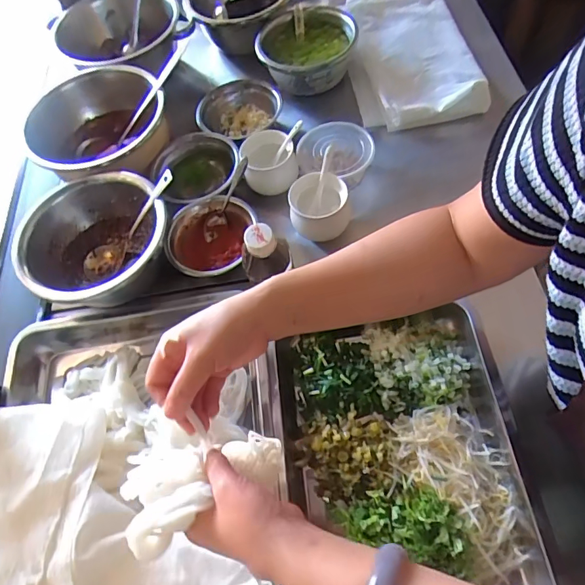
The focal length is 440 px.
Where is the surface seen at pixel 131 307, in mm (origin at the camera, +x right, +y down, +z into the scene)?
(-226, 21, 619)

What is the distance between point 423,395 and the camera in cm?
52.5

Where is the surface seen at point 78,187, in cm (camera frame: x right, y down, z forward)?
(-31.5, -15.4, 64.9)

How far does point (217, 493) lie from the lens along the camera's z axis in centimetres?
33.4

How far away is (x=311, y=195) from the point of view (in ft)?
2.113

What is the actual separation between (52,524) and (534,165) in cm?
56.0

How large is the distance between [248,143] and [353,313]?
1.335 feet

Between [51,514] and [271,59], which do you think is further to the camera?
[271,59]

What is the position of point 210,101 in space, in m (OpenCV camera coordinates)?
(-0.145, -0.339, 0.782)

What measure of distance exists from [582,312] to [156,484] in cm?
34.0

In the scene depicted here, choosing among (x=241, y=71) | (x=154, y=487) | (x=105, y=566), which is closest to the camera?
(x=154, y=487)

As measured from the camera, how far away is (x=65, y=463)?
488 mm

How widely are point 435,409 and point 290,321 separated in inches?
9.63

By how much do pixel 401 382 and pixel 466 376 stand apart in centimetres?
8.0

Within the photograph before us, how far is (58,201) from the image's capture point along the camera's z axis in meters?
0.615

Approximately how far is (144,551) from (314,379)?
265 mm

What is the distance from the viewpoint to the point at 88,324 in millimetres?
609

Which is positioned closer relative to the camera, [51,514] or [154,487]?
[154,487]

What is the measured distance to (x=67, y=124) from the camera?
0.779m

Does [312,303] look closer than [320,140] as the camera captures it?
Yes

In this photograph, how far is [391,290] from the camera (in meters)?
0.394

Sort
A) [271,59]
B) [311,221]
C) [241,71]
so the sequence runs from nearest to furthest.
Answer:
[311,221] → [271,59] → [241,71]

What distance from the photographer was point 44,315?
2.167 feet
